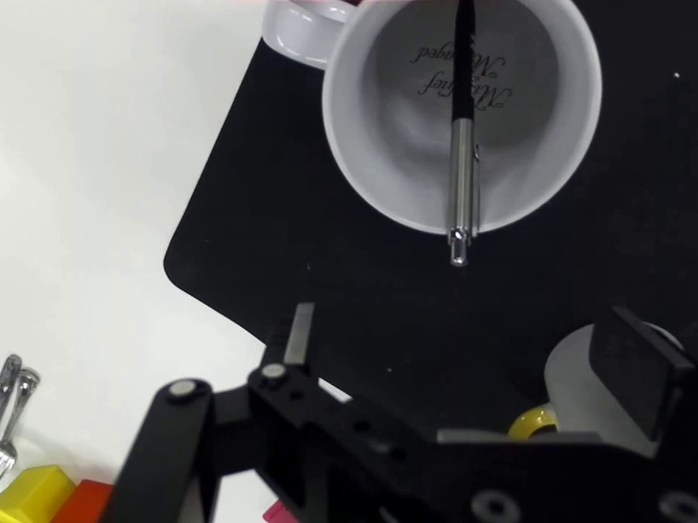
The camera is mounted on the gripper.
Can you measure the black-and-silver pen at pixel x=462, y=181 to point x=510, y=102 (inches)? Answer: Just about 4 in.
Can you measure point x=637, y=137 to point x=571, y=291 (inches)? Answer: Just about 4 in.
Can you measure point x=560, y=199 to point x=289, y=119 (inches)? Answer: Just about 6 in.
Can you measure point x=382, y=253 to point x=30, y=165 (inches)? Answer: Just about 9 in.
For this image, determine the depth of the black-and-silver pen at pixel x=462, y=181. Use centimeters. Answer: Roughly 17 cm.
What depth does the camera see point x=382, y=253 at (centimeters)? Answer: The depth is 30 cm.
